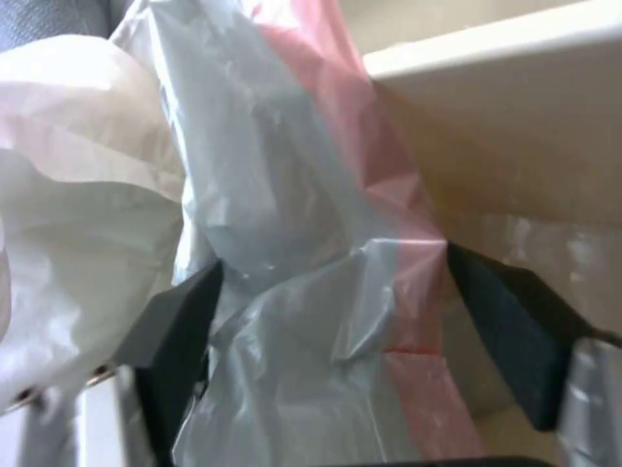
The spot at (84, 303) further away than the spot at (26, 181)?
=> yes
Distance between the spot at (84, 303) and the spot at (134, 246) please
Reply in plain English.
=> About 2.5 in, straight-line.
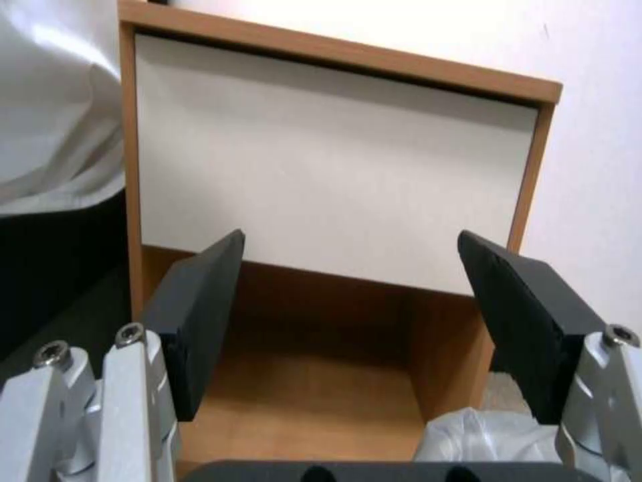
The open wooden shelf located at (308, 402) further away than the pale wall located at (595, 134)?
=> no
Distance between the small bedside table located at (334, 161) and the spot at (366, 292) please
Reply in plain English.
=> About 15.1 in, straight-line.
